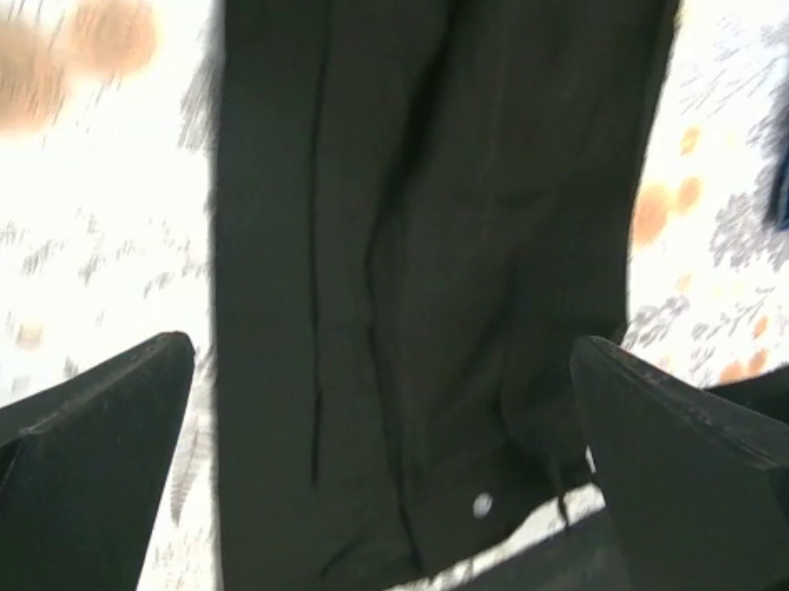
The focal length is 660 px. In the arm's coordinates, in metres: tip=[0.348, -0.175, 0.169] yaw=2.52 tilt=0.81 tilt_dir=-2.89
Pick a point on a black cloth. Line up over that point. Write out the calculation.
Black cloth: pixel (450, 32)
Going straight down, the gripper lands at: (183, 228)
Error right in the image ≈ 0.121 m
Error up in the image ≈ 0.079 m
Image right, in the arm's axes = (cos(yaw), sin(yaw)) = (cos(2.52), sin(2.52)) = (-0.813, 0.582)
Image up, in the arm's axes = (-sin(yaw), cos(yaw)) = (-0.582, -0.813)
Move = error right × image right + error up × image up = 0.121 × (-0.813, 0.582) + 0.079 × (-0.582, -0.813) = (-0.144, 0.006) m
New position = tip + move = (0.348, -0.175) + (-0.144, 0.006) = (0.204, -0.169) m
Distance to move = √((-0.144)² + 0.006²) = 0.144 m
Already lined up (within 0.02 m)? 0.144 ≥ 0.02, so no
